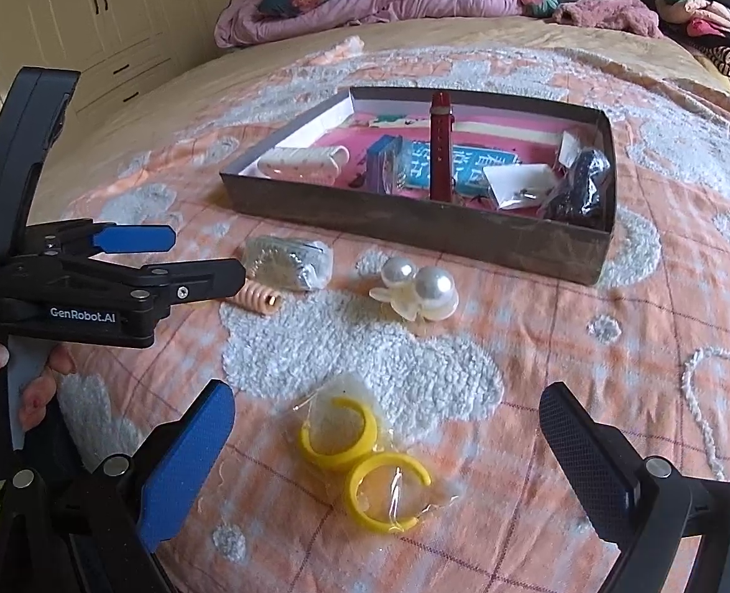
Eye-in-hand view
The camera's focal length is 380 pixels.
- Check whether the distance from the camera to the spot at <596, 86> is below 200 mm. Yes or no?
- No
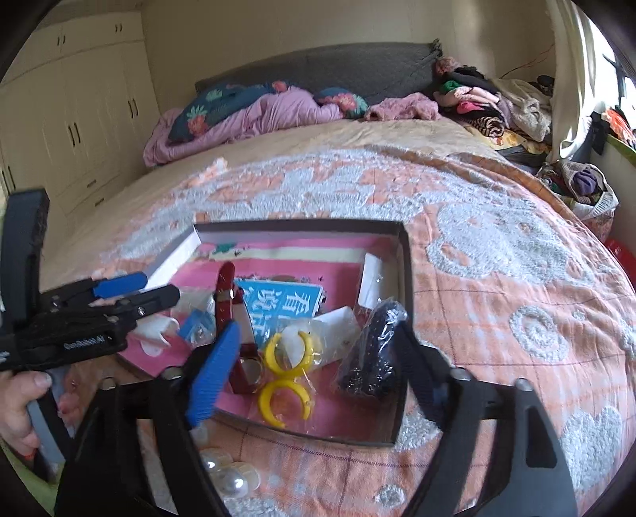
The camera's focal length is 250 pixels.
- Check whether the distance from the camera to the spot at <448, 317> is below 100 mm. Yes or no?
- No
